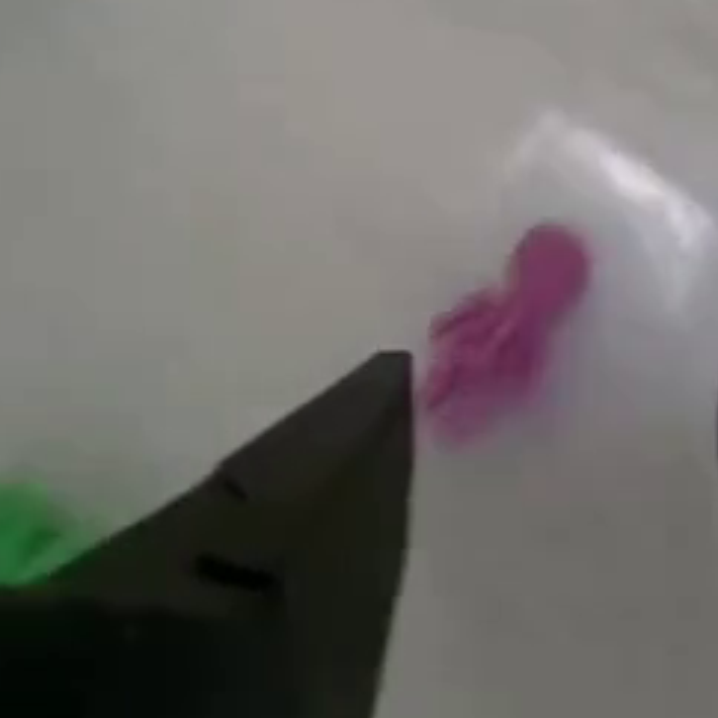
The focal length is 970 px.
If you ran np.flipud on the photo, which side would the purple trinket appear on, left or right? right
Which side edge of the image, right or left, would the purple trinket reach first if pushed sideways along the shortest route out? right
